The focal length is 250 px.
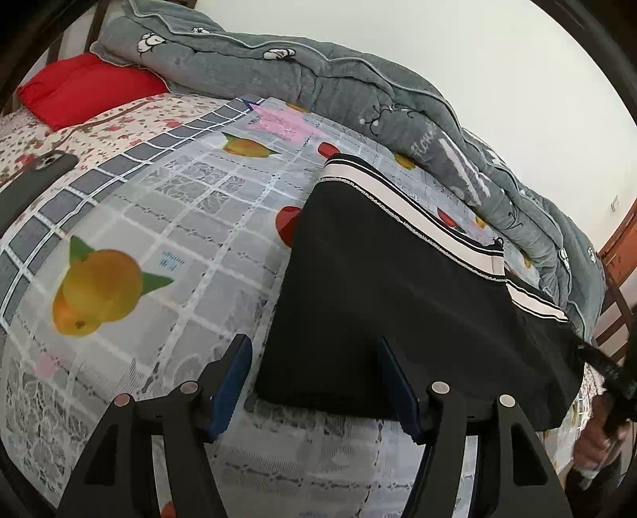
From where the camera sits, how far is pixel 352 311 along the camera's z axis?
0.445 ft

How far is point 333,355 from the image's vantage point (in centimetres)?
11.7

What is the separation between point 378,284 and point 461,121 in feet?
2.620

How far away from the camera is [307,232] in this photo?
0.547 ft

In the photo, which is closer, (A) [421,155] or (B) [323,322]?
(B) [323,322]

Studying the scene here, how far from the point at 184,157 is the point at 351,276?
0.202 metres

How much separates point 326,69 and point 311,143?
0.231m

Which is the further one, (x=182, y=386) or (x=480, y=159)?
(x=480, y=159)

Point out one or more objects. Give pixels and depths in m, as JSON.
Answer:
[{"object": "pants", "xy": [398, 318], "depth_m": 0.153}]

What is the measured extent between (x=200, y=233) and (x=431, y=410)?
0.161m

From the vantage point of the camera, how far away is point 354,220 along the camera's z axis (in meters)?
0.195

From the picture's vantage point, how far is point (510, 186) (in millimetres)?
432

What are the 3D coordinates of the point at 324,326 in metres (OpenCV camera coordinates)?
(0.005, 0.026, 0.125)

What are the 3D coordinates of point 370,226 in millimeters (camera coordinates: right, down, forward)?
(47, -42, 200)

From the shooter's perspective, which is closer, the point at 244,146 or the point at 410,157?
the point at 244,146

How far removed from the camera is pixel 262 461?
0.280 ft

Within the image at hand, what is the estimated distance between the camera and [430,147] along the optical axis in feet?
1.355

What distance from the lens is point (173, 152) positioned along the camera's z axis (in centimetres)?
20.2
